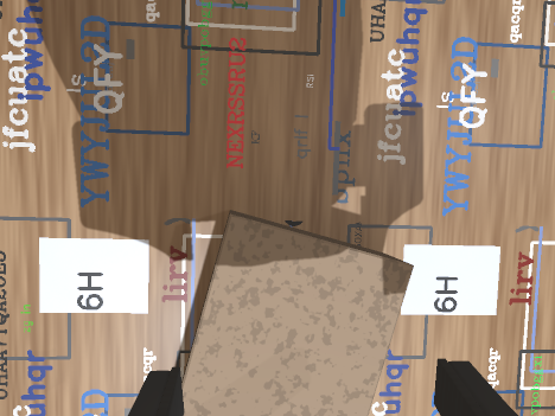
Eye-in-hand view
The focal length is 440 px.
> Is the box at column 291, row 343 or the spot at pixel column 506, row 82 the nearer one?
The box at column 291, row 343
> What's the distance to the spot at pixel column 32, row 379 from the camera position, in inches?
~7.3 inches
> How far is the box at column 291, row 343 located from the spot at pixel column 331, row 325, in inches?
~0.6 inches
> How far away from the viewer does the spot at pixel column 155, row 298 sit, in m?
~0.190 metres
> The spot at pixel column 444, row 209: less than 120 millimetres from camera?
No
